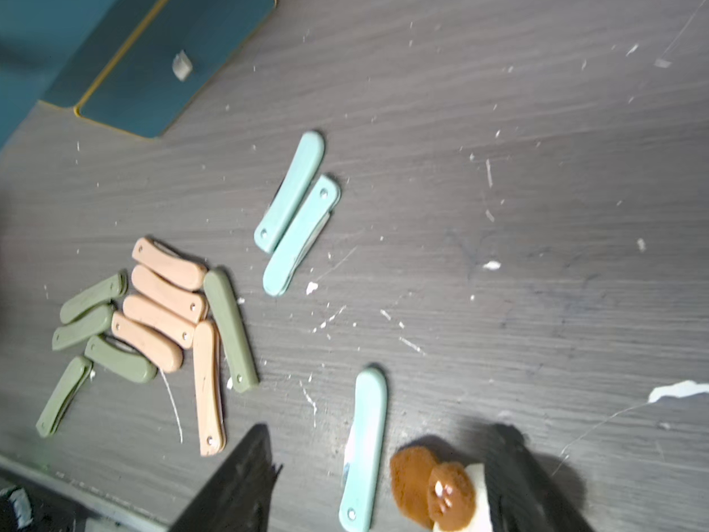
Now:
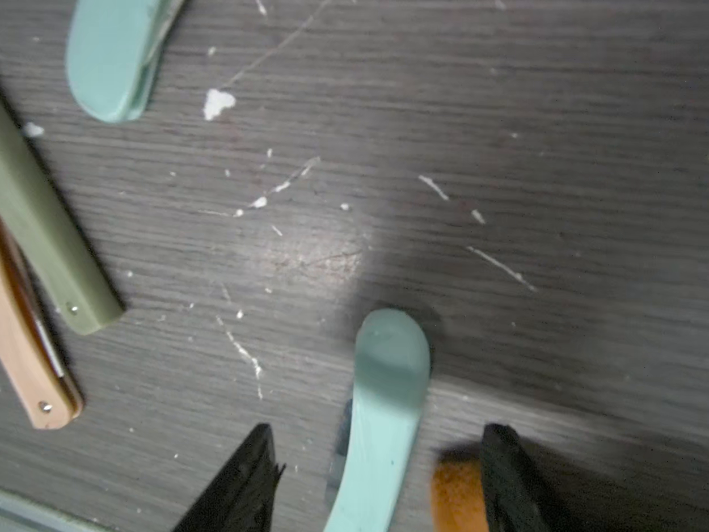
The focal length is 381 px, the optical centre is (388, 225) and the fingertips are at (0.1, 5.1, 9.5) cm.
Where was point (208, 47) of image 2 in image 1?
[310, 269]
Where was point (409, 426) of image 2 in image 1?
[377, 429]
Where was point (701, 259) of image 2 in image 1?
[478, 337]
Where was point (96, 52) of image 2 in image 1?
[275, 271]
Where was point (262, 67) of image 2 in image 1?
[328, 274]
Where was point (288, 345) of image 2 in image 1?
[329, 393]
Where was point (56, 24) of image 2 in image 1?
[262, 263]
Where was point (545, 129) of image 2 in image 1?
[420, 291]
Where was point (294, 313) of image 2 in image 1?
[333, 376]
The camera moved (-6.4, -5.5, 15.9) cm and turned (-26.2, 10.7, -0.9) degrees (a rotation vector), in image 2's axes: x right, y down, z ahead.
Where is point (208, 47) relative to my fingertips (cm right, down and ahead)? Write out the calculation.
Same point in image 1: (310, 269)
Lens distortion: small, but non-square pixels can throw off triangulation
Depth ≈ 10.3 cm
Right of the camera ≈ -4.9 cm
Down from the camera ≈ -4.5 cm
From the fingertips = (right, down, depth) - fingertips = (-4.9, -4.5, 10.3) - (0.1, 5.1, 9.5) = (-5.0, -9.6, 0.8) cm
Would closing now pinch that exact spot? no
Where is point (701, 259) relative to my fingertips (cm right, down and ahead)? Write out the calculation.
Same point in image 1: (478, 337)
Lens distortion: small
Without the rotation = (478, 337) rotated by (26.2, -10.7, 0.9) degrees = (402, 159)
Shift in x = 402 - 701 = -299 px
Pixels from centre = 402 - 388 = 14 px
Depth = (focal length · move right - pixels from centre · move ahead) / shift = (381 · (-6.4) - 14 · 15.9) / (-299) = (-2438.4 - 222.6) / (-299) = -2661 / (-299) = 8.9 cm
Right of the camera = (x - centre x) · depth / focal length = (701 - 388) · 8.9 / 381 = 7.3 cm
Down from the camera = (y - centre y) · depth / focal length = (259 - 225) · 8.9 / 381 = 0.8 cm
From the fingertips = (right, down, depth) - fingertips = (7.3, 0.8, 8.9) - (0.1, 5.1, 9.5) = (7.2, -4.3, -0.6) cm
Would closing now pinch that exact spot? no
